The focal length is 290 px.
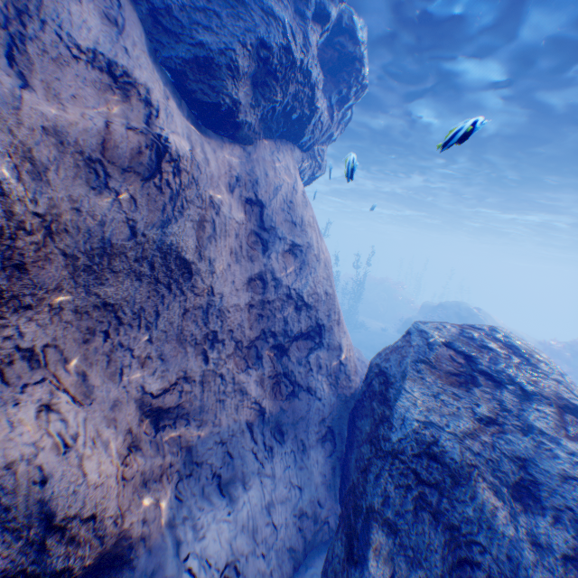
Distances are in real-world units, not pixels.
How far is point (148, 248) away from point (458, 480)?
489cm

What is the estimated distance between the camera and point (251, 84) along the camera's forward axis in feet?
16.9

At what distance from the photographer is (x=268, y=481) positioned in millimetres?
4891

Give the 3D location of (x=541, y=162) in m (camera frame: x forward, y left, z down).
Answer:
(14.01, -12.23, -6.15)

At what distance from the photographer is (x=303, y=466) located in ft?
17.7

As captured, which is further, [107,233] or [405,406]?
[405,406]

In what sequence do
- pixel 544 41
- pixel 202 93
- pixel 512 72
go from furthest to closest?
1. pixel 512 72
2. pixel 544 41
3. pixel 202 93

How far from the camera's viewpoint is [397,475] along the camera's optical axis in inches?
140

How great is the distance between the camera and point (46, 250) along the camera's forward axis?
276 cm

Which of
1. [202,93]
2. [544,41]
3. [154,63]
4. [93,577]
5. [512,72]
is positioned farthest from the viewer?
[512,72]

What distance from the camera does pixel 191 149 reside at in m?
4.39

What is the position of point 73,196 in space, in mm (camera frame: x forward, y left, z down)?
(3092, 2304, -990)

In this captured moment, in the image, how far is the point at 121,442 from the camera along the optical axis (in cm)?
318

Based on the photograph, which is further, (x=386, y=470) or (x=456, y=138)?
(x=386, y=470)

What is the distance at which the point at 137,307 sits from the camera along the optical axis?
377 cm

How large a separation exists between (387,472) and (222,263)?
12.5 ft

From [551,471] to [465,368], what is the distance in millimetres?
1587

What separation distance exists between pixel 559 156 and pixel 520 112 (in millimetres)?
4660

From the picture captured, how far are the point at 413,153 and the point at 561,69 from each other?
841 cm

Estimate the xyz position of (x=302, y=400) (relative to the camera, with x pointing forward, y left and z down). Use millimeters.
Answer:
(5801, -281, 2239)

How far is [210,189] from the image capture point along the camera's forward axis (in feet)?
15.8

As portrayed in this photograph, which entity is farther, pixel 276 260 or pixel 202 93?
pixel 276 260

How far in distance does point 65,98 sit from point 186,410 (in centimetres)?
415
